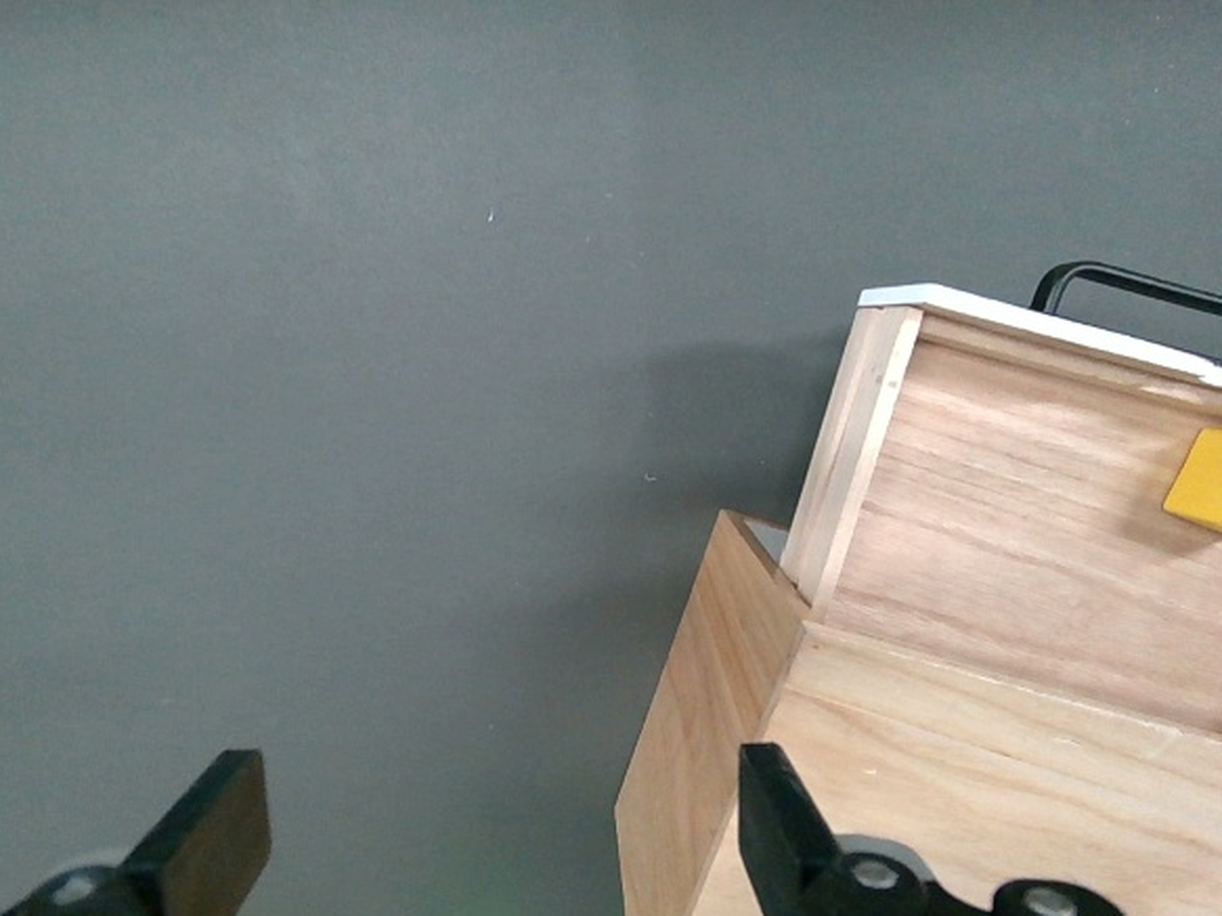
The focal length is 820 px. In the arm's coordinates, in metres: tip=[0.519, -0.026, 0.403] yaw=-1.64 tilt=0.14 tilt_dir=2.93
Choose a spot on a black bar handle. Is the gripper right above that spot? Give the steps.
Black bar handle: at (1099, 273)
Spot straight below the gripper: (554, 449)
Gap right in the image: about 0.272 m
Gap up in the image: about 0.110 m
Image right, in the arm's axes = (cos(yaw), sin(yaw)) = (cos(-1.64), sin(-1.64)) = (-0.069, -0.998)
Image up, in the arm's axes = (-sin(yaw), cos(yaw)) = (0.998, -0.069)
Move = gap right * image right + gap up * image up = 0.272 * (-0.069, -0.998) + 0.110 * (0.998, -0.069) = (0.091, -0.279) m
Target = tip + move = (0.519, -0.026) + (0.091, -0.279) = (0.610, -0.305) m
Length of the move = sqrt(0.091^2 + (-0.279)^2) = 0.293 m
Lined up (within 0.02 m)? 0.293 >= 0.02, so no
